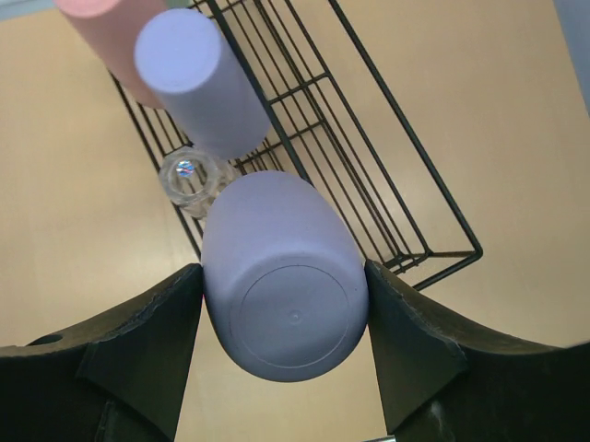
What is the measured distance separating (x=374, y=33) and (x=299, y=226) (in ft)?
1.585

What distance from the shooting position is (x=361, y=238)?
48.8cm

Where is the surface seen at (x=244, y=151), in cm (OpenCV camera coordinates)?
(-4.9, -6.8, 34.4)

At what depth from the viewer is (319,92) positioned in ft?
1.653

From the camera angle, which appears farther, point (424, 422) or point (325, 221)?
point (325, 221)

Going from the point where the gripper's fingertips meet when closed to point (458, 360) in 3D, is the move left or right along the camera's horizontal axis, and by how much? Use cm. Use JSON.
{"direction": "right", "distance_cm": 3.2}

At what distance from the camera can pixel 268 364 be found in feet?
0.411

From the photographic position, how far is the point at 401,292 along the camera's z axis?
0.346ft

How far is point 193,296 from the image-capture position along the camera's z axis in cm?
12.8

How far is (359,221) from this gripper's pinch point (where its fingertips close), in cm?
35.1

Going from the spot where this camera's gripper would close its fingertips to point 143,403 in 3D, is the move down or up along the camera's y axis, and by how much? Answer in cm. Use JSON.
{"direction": "down", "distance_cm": 2.5}

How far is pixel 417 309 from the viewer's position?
3.63 inches

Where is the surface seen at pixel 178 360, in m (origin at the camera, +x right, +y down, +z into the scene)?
(-0.037, 0.042, 0.112)

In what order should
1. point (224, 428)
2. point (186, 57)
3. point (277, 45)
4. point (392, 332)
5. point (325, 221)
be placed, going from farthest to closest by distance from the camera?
1. point (277, 45)
2. point (224, 428)
3. point (186, 57)
4. point (325, 221)
5. point (392, 332)

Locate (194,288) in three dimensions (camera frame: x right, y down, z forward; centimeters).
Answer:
(-3.6, 2.3, 13.0)

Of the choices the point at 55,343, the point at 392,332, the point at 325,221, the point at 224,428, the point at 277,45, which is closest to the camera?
the point at 55,343

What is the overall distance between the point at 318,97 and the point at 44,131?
1.316ft

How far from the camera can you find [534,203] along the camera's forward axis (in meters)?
0.481

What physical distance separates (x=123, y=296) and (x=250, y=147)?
303 millimetres

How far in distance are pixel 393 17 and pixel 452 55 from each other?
0.325 ft

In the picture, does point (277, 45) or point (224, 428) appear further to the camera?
point (277, 45)

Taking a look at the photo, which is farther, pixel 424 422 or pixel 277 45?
pixel 277 45

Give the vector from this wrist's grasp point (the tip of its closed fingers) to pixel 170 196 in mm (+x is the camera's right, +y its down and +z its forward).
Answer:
(-98, -41, 148)

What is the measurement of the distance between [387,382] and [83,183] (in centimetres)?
53.6

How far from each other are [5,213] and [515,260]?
0.714 m

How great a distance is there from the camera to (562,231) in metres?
0.477

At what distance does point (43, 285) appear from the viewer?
50.7 centimetres
